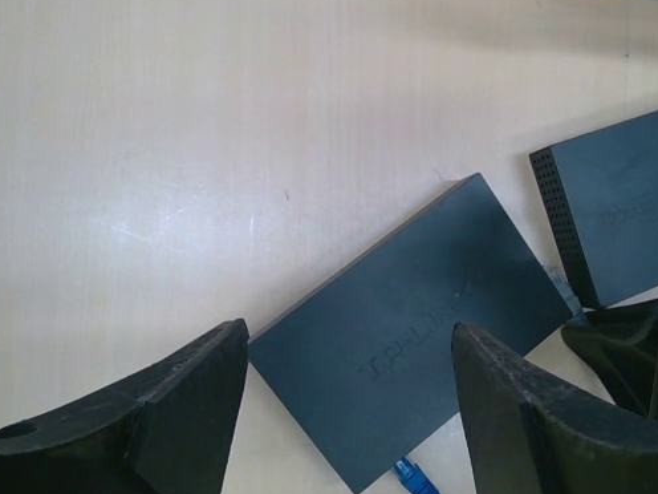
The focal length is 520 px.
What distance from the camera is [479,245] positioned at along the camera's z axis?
0.907 feet

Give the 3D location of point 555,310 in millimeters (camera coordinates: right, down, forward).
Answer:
(127, 35, 281)

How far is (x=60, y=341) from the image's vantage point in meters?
0.272

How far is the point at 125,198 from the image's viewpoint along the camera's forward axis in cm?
27.9

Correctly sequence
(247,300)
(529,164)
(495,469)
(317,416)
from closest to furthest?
1. (495,469)
2. (317,416)
3. (247,300)
4. (529,164)

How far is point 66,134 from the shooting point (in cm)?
27.7

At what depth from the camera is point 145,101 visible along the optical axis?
28.2 centimetres

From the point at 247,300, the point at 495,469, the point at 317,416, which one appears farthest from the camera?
the point at 247,300

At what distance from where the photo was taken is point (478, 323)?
27.6cm

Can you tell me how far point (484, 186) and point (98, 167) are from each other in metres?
0.203

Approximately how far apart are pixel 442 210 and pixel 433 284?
0.131 ft

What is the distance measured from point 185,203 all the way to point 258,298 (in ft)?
0.207

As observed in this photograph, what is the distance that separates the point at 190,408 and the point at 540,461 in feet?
0.223

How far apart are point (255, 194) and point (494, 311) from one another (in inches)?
5.70

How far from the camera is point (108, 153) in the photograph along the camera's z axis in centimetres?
27.9

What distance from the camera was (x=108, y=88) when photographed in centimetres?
28.0

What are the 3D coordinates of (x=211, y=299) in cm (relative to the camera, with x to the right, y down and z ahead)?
(-6.2, 2.8, 28.2)

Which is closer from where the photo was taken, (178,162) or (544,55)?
(178,162)

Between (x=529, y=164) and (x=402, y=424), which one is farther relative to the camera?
(x=529, y=164)

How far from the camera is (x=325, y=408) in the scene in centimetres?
26.4

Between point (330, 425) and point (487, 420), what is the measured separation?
0.171 m

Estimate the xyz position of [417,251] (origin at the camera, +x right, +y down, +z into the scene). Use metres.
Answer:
(0.047, 0.003, 0.273)

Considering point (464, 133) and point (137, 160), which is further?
point (464, 133)
